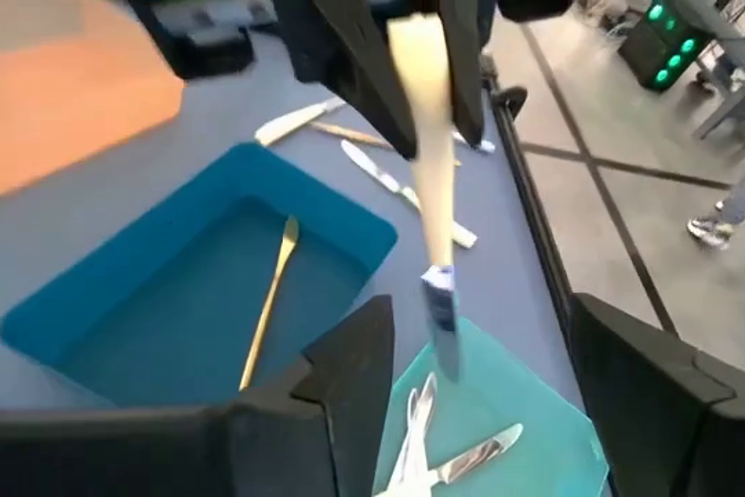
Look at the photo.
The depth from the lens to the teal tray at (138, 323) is 377 millimetres.
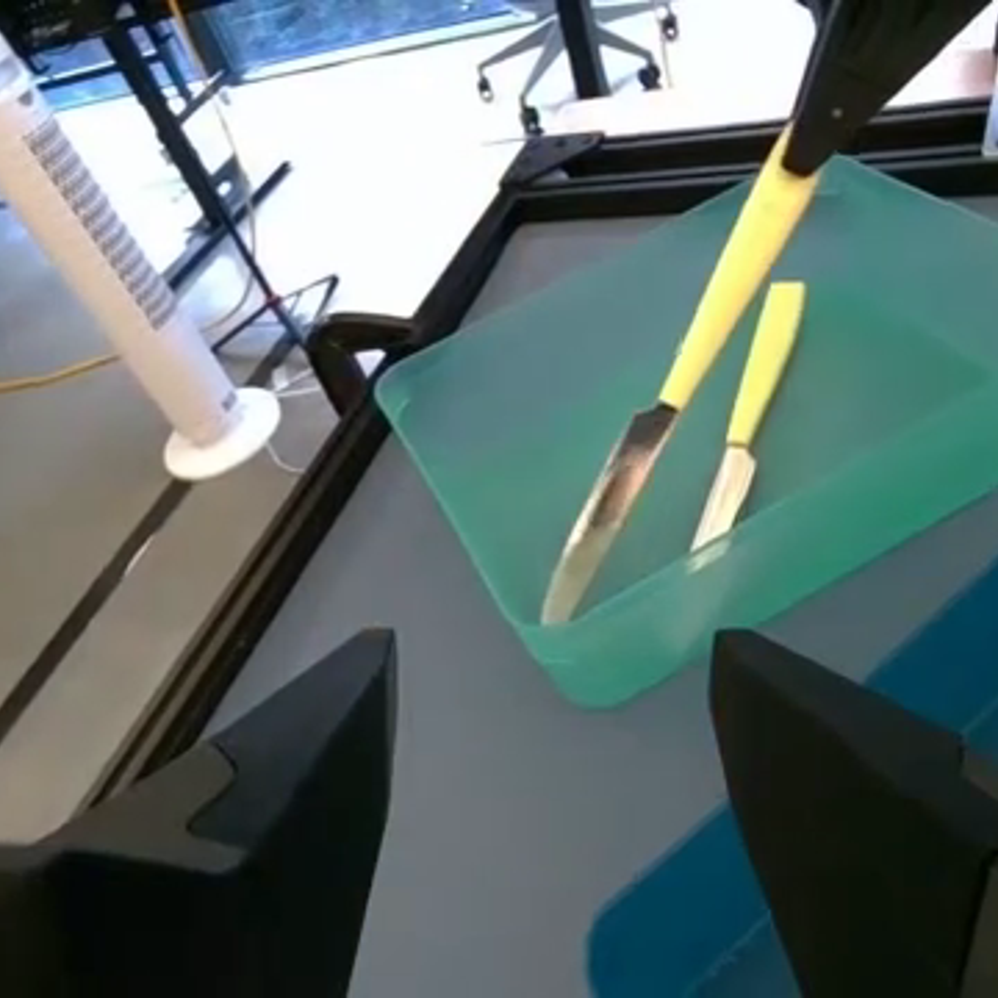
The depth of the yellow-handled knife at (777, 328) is 434 millimetres.
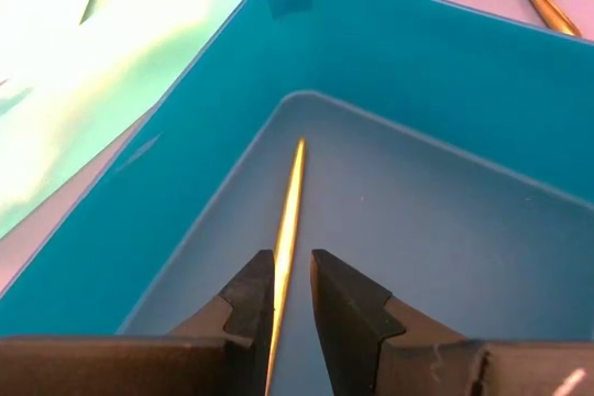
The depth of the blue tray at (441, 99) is 157 millimetres.
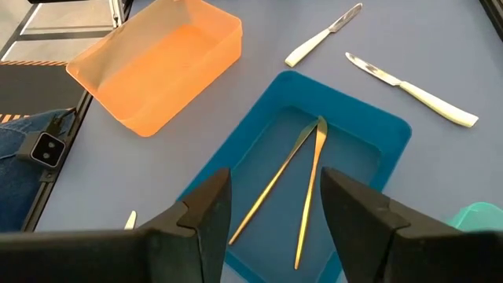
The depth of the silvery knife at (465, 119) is 360 millimetres.
